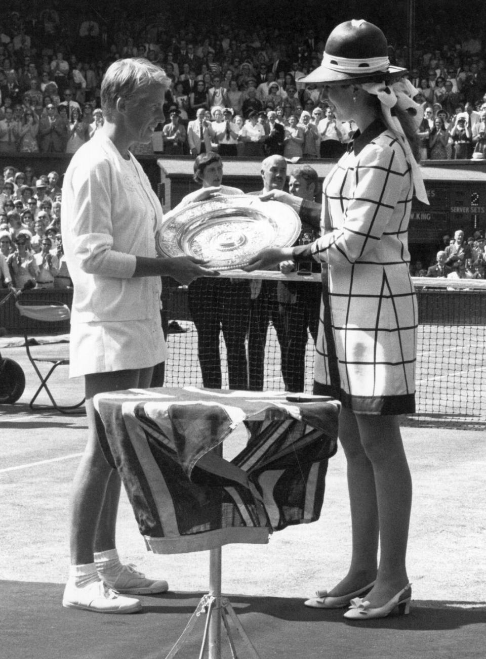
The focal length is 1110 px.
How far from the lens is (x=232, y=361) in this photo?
796 centimetres

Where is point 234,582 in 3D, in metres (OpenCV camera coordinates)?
(-0.03, 0.97, 4.23)

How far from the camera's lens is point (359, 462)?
385cm

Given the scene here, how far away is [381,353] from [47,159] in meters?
20.9

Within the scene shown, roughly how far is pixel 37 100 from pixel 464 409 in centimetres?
1723

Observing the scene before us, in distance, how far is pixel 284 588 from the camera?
4156 mm

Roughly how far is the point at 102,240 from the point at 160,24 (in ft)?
98.4

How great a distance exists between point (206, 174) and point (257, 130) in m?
17.6

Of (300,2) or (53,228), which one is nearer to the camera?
(53,228)

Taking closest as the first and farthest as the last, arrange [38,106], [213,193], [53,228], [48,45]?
[213,193], [53,228], [38,106], [48,45]

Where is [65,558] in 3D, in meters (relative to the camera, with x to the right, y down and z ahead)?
(-0.74, 0.95, 4.61)

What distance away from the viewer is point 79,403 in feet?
30.7

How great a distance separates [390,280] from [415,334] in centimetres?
22

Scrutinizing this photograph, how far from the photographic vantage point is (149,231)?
390 centimetres

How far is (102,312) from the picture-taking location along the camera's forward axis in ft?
12.4

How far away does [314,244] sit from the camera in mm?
3697

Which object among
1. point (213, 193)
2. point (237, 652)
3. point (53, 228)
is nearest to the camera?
point (237, 652)

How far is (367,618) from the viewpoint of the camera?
370 cm

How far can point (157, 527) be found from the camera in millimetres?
3012

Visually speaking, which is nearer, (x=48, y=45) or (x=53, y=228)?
(x=53, y=228)

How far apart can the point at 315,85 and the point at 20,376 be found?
660 centimetres

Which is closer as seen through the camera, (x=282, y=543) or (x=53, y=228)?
(x=282, y=543)

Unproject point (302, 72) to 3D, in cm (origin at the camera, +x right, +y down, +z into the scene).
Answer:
(162, -693, 2994)
